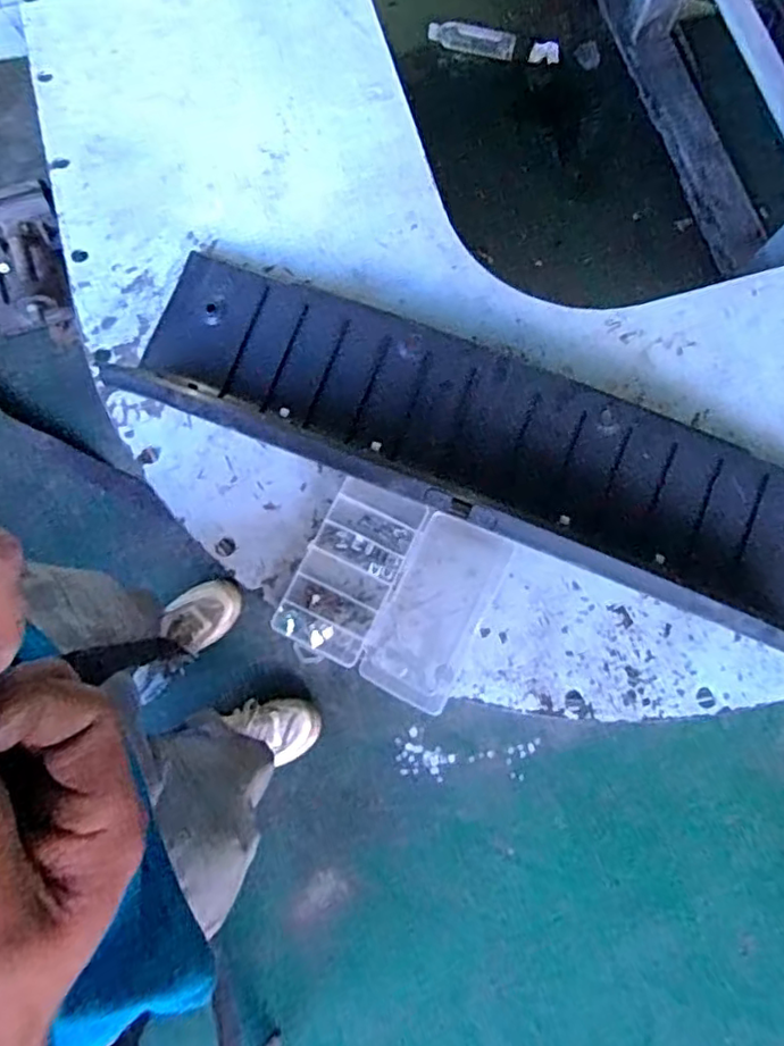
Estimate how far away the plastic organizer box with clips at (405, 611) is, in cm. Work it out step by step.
Edge pixels: (307, 545), (477, 630)
Actual span ≈ 21.4 cm
Apparent span = √((477 − 307)² + (630 − 545)²) = 190 px
Focal length ≈ 670 px
Depth = focal length × actual span / apparent span = 670 × 21.4 / 190 = 75.5 cm
